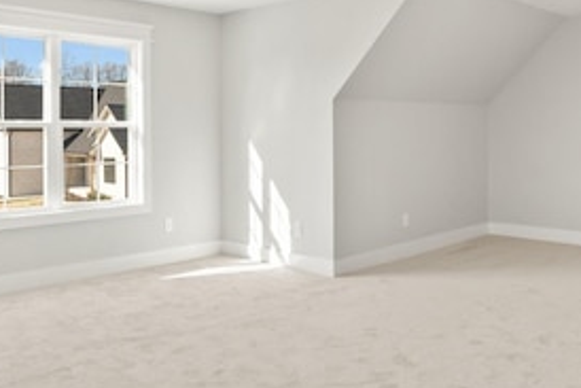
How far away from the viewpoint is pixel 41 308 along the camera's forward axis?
4.39 metres

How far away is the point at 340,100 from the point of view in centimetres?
545

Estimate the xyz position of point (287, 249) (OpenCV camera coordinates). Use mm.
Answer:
(-37, 487, 5781)

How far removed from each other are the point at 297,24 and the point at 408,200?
80.8 inches

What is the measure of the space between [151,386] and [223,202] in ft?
11.0

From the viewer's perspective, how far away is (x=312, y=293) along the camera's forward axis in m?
4.84

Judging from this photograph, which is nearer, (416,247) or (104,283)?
(104,283)

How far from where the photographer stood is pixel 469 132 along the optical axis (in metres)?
7.05

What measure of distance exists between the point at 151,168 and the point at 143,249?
2.43 ft

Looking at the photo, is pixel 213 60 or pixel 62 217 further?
pixel 213 60

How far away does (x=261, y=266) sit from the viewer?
228 inches

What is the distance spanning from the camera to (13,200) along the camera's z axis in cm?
497

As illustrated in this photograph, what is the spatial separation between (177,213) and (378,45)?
8.13 feet

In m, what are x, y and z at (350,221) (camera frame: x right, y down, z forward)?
(0.53, 0.23, 5.60)

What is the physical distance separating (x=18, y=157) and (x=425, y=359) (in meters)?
3.50

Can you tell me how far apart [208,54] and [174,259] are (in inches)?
80.5

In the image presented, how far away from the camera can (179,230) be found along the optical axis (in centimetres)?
601

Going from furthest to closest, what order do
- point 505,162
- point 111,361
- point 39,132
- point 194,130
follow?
point 505,162, point 194,130, point 39,132, point 111,361

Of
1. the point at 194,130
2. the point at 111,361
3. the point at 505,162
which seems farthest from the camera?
the point at 505,162

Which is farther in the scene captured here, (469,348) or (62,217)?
(62,217)

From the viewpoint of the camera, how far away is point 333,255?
541 cm

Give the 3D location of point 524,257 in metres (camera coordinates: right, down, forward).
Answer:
(2.24, 0.59, 6.10)

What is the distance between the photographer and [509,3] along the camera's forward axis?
5.66 metres
